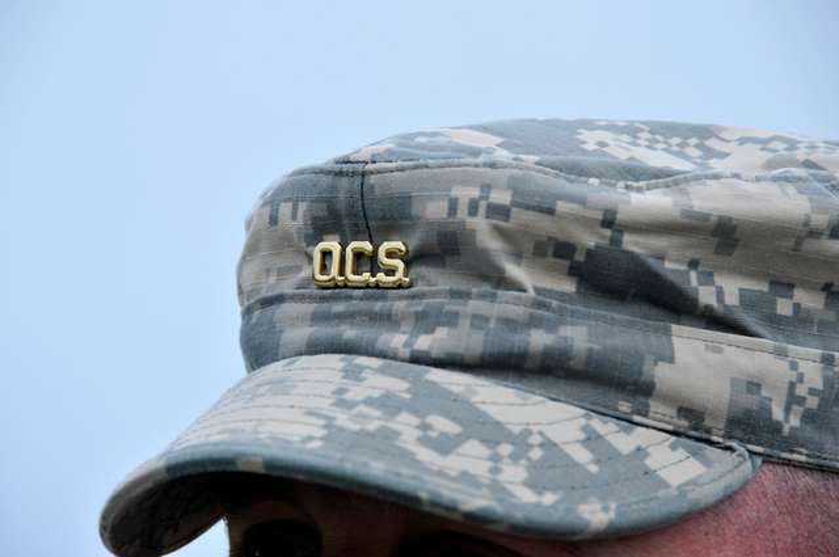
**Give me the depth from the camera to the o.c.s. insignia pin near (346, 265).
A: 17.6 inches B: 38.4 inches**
A

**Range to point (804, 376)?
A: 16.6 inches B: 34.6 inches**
A

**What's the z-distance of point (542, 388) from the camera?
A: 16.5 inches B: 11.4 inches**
A

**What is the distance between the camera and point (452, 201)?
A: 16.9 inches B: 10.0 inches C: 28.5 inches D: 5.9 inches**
A

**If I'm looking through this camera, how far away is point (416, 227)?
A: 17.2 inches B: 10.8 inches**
A

